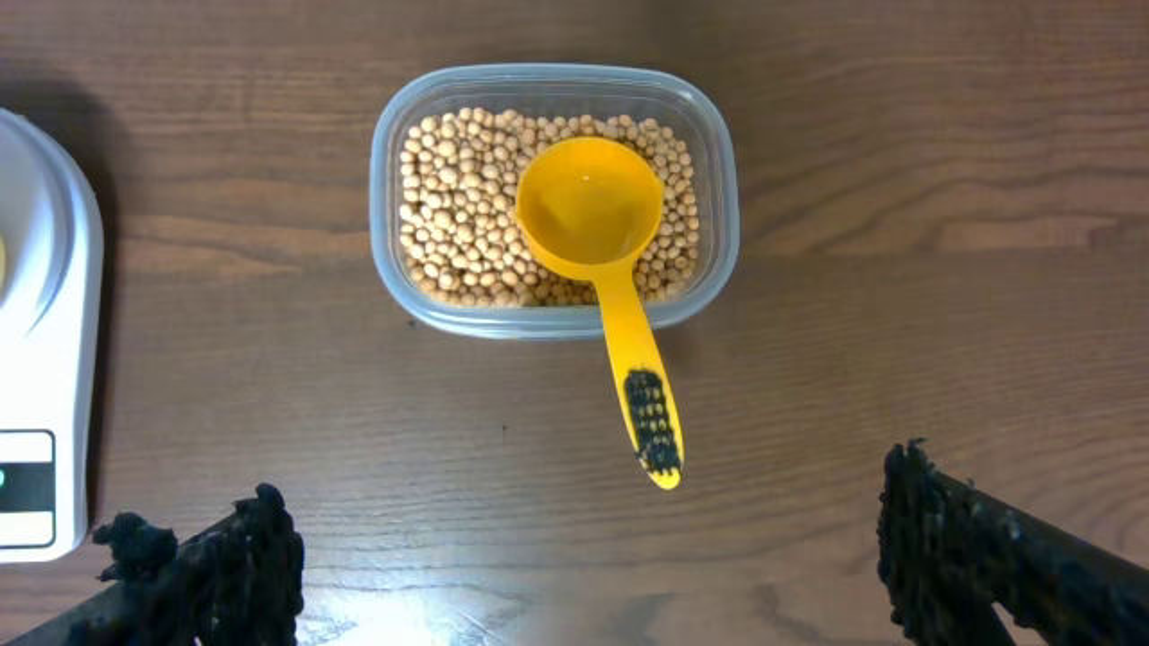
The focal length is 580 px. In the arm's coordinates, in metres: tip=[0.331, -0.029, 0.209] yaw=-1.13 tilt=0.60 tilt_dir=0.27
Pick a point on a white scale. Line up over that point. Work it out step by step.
White scale: pixel (49, 214)
Where the gripper would land: (525, 450)
Error right in the image ≈ -0.223 m
Error up in the image ≈ 0.109 m
Image right, in the arm's axes = (cos(yaw), sin(yaw)) = (cos(-1.13), sin(-1.13)) = (0.427, -0.904)
Image up, in the arm's axes = (-sin(yaw), cos(yaw)) = (0.904, 0.427)
Move = error right × image right + error up × image up = -0.223 × (0.427, -0.904) + 0.109 × (0.904, 0.427) = (0.003, 0.248) m
Target = tip + move = (0.331, -0.029) + (0.003, 0.248) = (0.334, 0.219) m
Length of the move = √(0.003² + 0.248²) = 0.248 m
Lined up before moving (within 0.02 m)? 0.248 ≥ 0.02, so no
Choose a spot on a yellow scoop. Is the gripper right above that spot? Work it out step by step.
Yellow scoop: pixel (587, 209)
Where the gripper would land: (525, 450)
Error right in the image ≈ 0.026 m
Error up in the image ≈ 0.114 m
Image right, in the arm's axes = (cos(yaw), sin(yaw)) = (cos(-1.13), sin(-1.13)) = (0.427, -0.904)
Image up, in the arm's axes = (-sin(yaw), cos(yaw)) = (0.904, 0.427)
Move = error right × image right + error up × image up = 0.026 × (0.427, -0.904) + 0.114 × (0.904, 0.427) = (0.114, 0.025) m
Target = tip + move = (0.331, -0.029) + (0.114, 0.025) = (0.445, -0.004) m
Length of the move = √(0.114² + 0.025²) = 0.117 m
Lined up (within 0.02 m)? 0.117 ≥ 0.02, so no
